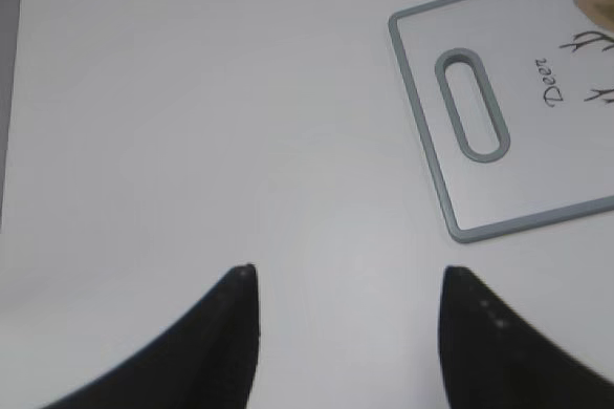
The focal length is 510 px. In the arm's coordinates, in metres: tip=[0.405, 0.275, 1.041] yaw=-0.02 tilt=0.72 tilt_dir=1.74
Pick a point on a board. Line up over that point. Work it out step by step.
Board: pixel (545, 195)
Spot straight below the gripper: (400, 339)
Offset right in the picture ~ 0.113 m
Offset up in the picture ~ 0.105 m
Picture right, in the arm's axes = (cos(yaw), sin(yaw)) = (cos(-0.02), sin(-0.02)) = (1.000, -0.020)
Picture up, in the arm's axes = (-sin(yaw), cos(yaw)) = (0.020, 1.000)
Move = offset right * picture right + offset up * picture up = 0.113 * (1.000, -0.020) + 0.105 * (0.020, 1.000) = (0.115, 0.103) m
Target = tip + move = (0.405, 0.275) + (0.115, 0.103) = (0.520, 0.378) m
Distance to move = sqrt(0.115**2 + 0.103**2) = 0.154 m
Lined up before moving (within 0.02 m)? 0.154 >= 0.02, so no
